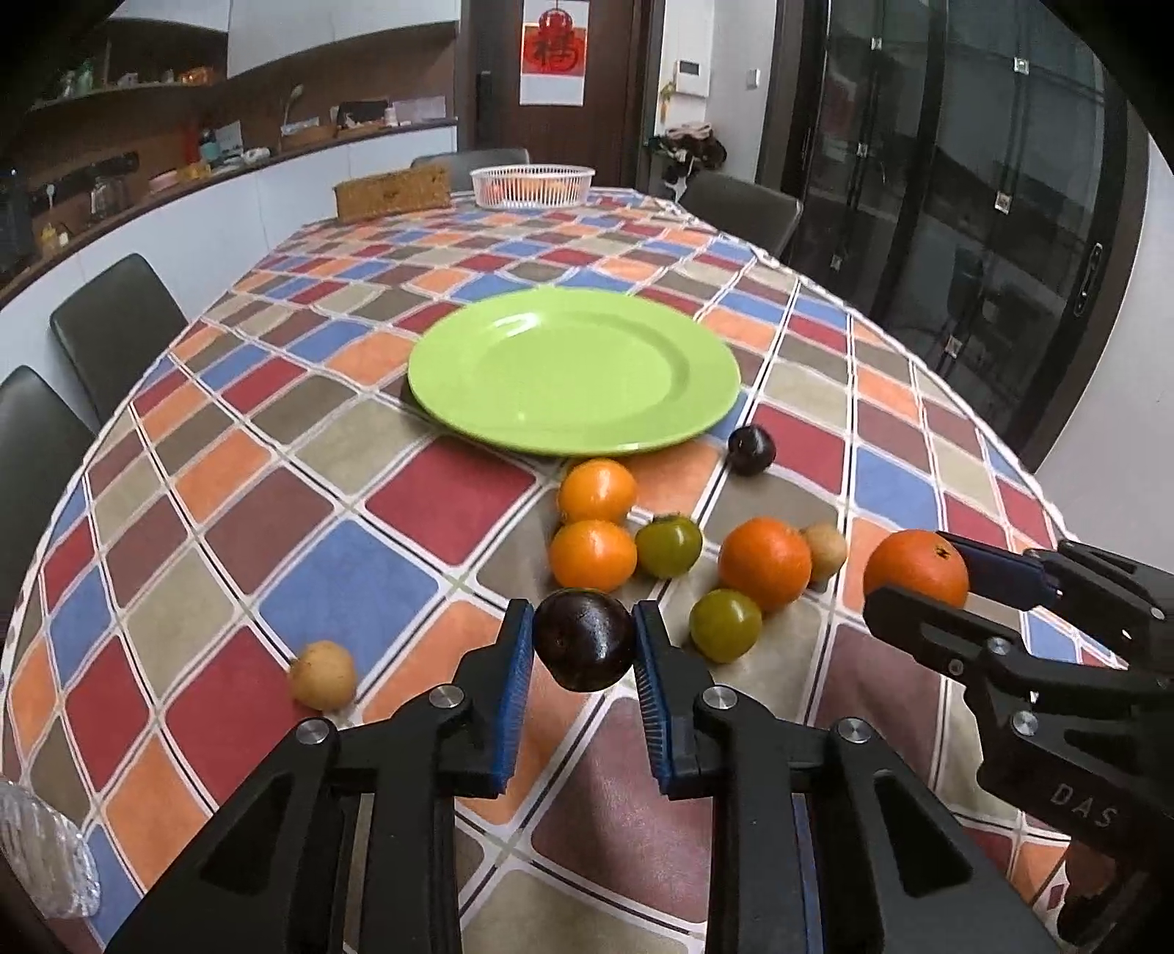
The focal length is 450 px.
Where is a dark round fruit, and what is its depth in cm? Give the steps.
Pixel: (585, 634)
Opposite edges: (584, 589), (584, 692)
Size in pixels = 692 - 589 = 103 px
Physical size ≈ 2.7 cm
Depth = focal length * physical size / size in pixels = 450 * 2.7 / 103 = 11.8 cm
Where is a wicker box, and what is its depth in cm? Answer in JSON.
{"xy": [413, 190], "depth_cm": 73.8}
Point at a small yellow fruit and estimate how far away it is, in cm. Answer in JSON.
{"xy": [323, 680], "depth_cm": 12.9}
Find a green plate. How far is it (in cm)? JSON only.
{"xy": [569, 372], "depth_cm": 29.4}
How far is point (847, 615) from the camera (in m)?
0.180
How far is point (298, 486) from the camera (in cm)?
21.8
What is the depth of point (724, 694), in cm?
7.9
